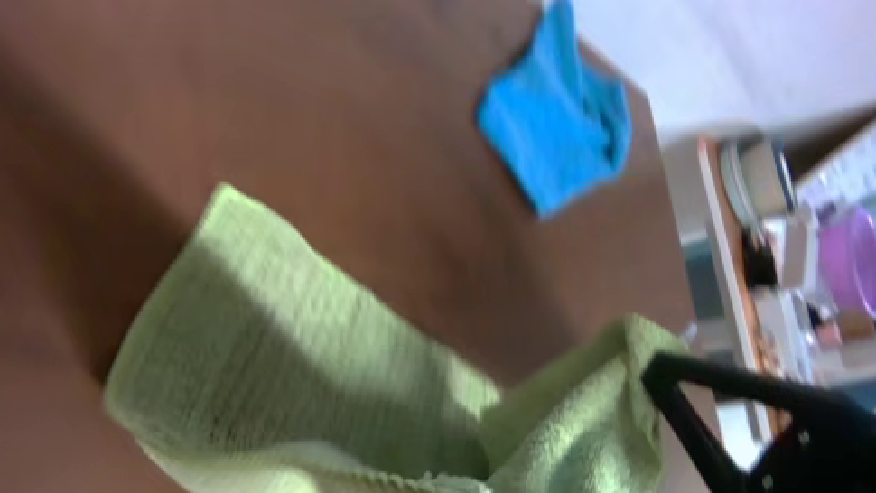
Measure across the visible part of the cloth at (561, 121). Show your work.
Real span ≈ 13.5 cm
Edge pixels: (521, 59), (599, 181)
Span in the image = √((599 − 521)² + (181 − 59)²) = 145 px
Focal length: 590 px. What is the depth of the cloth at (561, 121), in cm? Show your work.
Distance from the camera = focal length × real span ÷ span in the image = 590 × 13.5 ÷ 145 = 54.9 cm
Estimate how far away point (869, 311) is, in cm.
153.3
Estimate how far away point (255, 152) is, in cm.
28.8
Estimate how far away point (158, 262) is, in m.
0.239
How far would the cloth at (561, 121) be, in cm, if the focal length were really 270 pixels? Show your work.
Distance from the camera = focal length × real span ÷ span in the image = 270 × 13.5 ÷ 145 = 25.1 cm
